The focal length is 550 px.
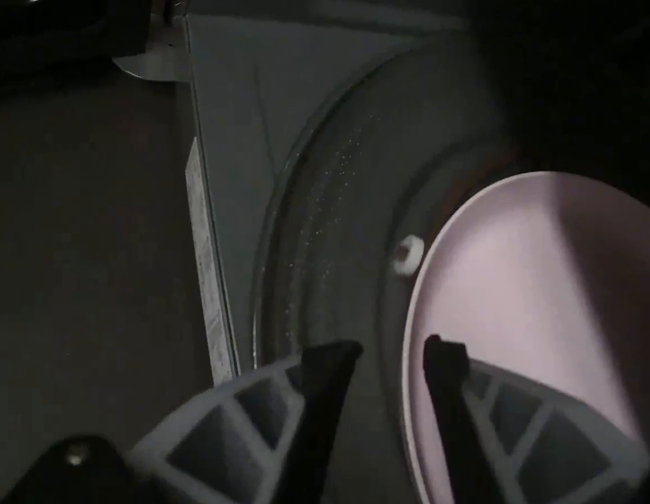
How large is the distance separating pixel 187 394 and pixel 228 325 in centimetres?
4.5

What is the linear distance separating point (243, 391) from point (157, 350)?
0.411 ft

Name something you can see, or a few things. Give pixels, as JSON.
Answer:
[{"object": "plate", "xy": [572, 281]}, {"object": "glass turntable", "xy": [339, 203]}]

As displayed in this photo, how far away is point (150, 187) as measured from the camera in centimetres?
23.8

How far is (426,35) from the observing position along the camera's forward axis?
0.847 feet

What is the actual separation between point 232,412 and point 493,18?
257mm

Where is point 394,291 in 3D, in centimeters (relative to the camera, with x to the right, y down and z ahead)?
(2.4, 1.4, 19.5)

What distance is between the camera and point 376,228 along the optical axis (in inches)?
8.04

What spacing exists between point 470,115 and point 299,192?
0.323 ft

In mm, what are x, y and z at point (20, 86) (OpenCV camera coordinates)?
(-133, -70, 232)

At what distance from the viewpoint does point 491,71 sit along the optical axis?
0.26 metres

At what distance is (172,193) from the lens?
241 mm

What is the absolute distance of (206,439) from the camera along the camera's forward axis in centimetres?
9.0

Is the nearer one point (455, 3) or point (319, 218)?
point (319, 218)

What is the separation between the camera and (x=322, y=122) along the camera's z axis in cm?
21.2

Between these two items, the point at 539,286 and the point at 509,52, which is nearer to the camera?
the point at 539,286

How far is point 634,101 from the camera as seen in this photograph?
0.968 ft

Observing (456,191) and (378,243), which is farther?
(456,191)
